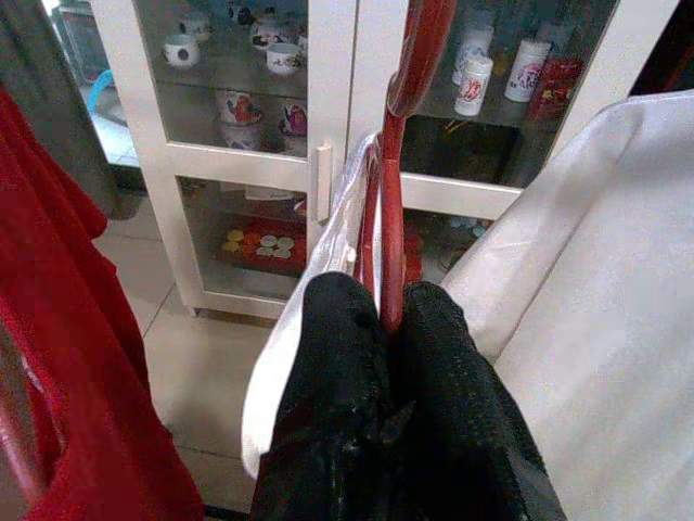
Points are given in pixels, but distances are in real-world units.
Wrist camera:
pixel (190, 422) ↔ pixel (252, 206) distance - 43.5 centimeters.
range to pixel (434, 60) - 7.1 centimeters.
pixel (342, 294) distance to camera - 7.9 centimeters.
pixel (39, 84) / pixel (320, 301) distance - 106.7 centimeters.
